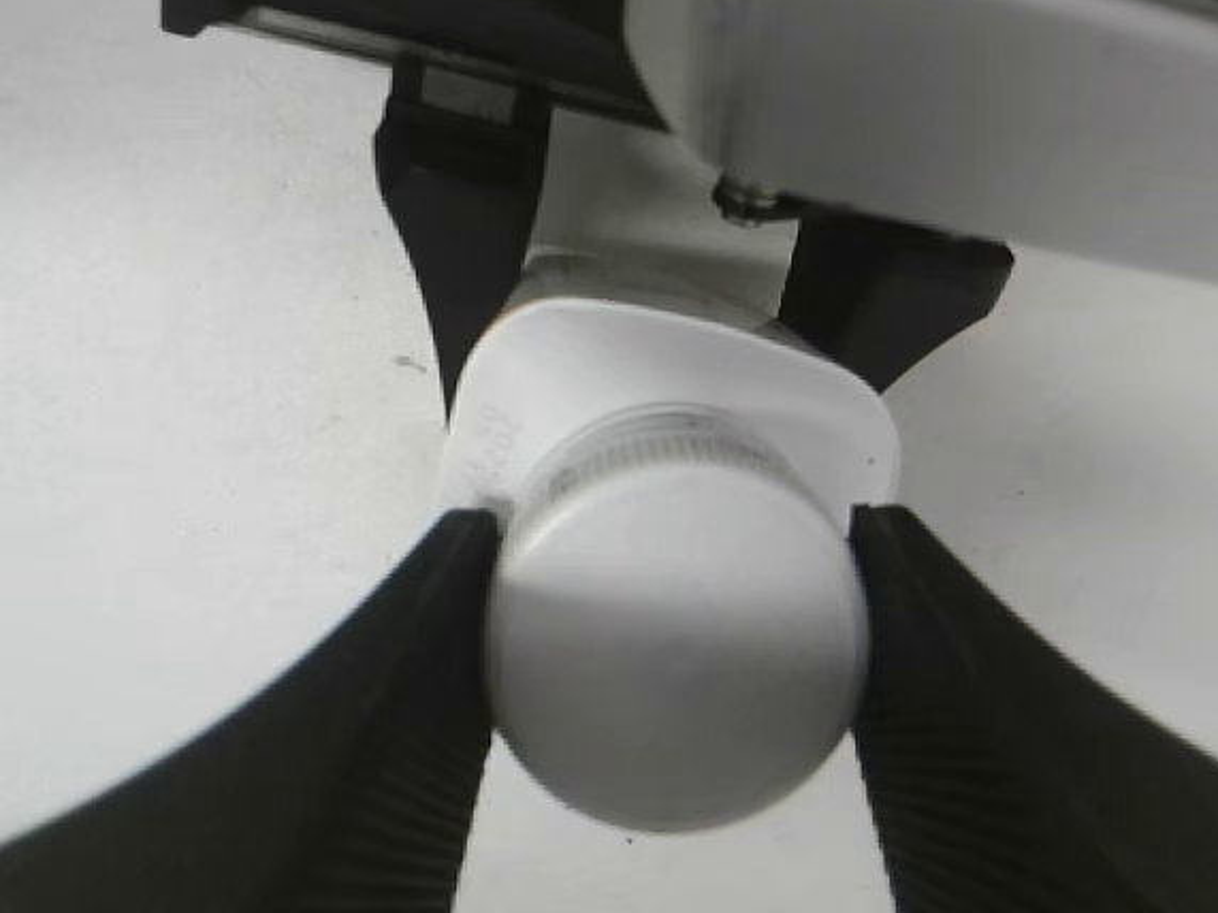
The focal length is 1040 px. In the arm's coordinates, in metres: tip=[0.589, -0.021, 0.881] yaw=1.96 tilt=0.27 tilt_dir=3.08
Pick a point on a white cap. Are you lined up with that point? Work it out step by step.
White cap: at (672, 666)
Spot straight below the gripper: (678, 582)
Offset right in the image ~ -0.005 m
Offset up in the image ~ 0.004 m
Image right, in the arm's axes = (cos(yaw), sin(yaw)) = (cos(1.96), sin(1.96)) = (-0.379, 0.925)
Image up, in the arm's axes = (-sin(yaw), cos(yaw)) = (-0.925, -0.379)
Move = offset right * image right + offset up * image up = -0.005 * (-0.379, 0.925) + 0.004 * (-0.925, -0.379) = (-0.002, -0.006) m
New position = tip + move = (0.589, -0.021) + (-0.002, -0.006) = (0.587, -0.027) m
Length of the move = sqrt((-0.002)**2 + (-0.006)**2) = 0.006 m
Lined up (within 0.02 m)? 0.006 < 0.02, so yes
